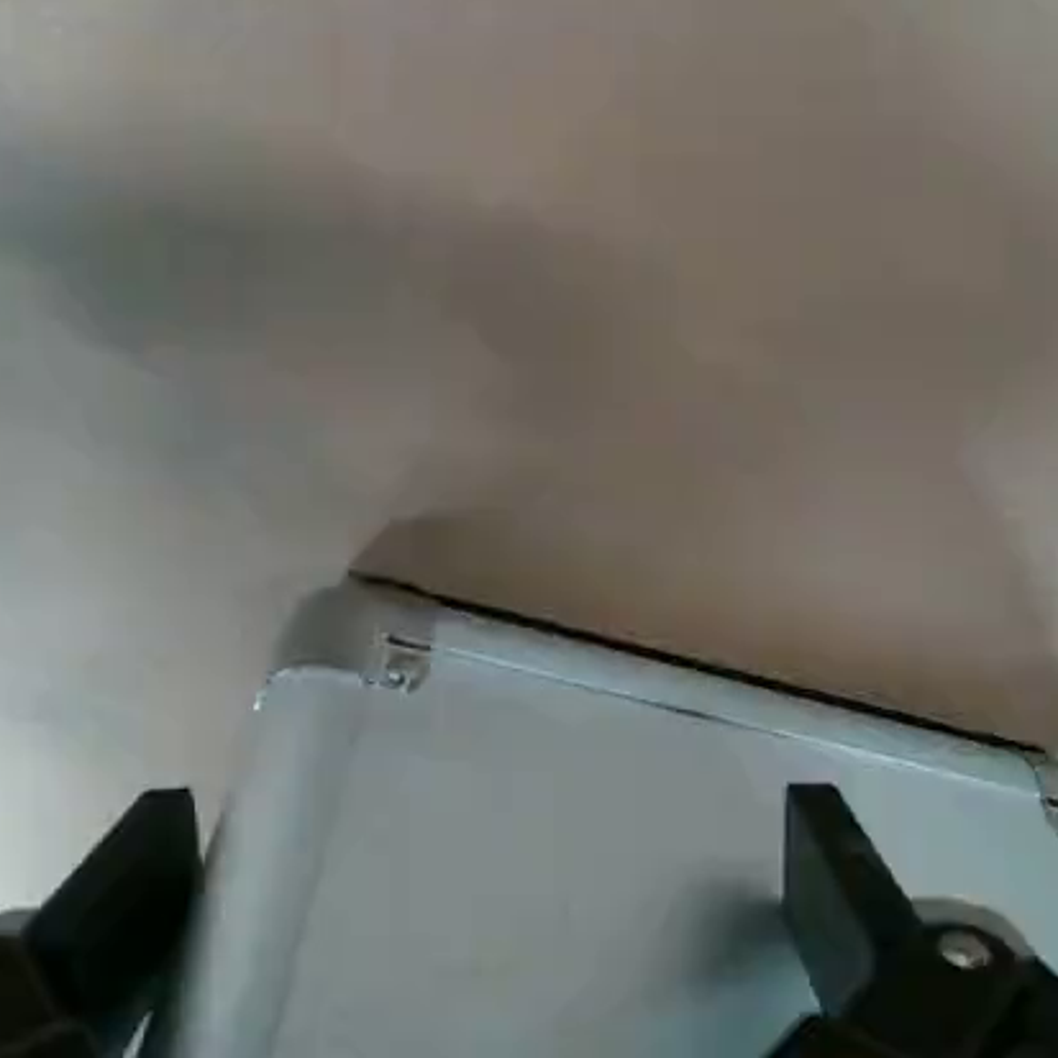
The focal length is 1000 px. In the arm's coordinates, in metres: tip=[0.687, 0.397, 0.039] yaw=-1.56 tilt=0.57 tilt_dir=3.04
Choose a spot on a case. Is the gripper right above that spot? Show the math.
Case: at (498, 841)
Where the gripper would land: (522, 634)
Gap right in the image ≈ 0.001 m
Gap up in the image ≈ 0.009 m (measured in the arm's xy plane; from this camera angle, the point appears below the landing spot)
Image right, in the arm's axes = (cos(yaw), sin(yaw)) = (cos(-1.56), sin(-1.56)) = (0.011, -1.000)
Image up, in the arm's axes = (-sin(yaw), cos(yaw)) = (1.000, 0.011)
Move = gap right × image right + gap up × image up = 0.001 × (0.011, -1.000) + 0.009 × (1.000, 0.011) = (0.009, -0.001) m
Goal = tip + move = (0.687, 0.397) + (0.009, -0.001) = (0.696, 0.396) m
Distance to move = √(0.009² + (-0.001)²) = 0.009 m
Lined up (within 0.02 m)? 0.009 < 0.02, so yes
